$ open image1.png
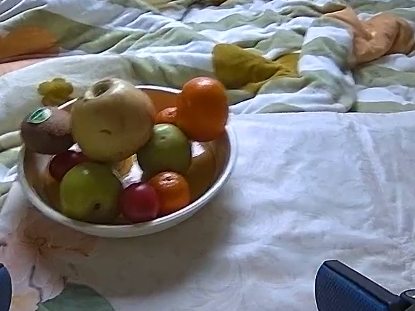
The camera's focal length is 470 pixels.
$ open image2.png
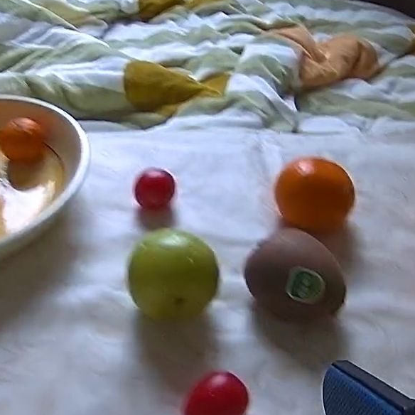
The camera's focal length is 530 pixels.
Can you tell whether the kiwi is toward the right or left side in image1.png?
left
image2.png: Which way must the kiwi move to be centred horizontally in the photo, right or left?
left
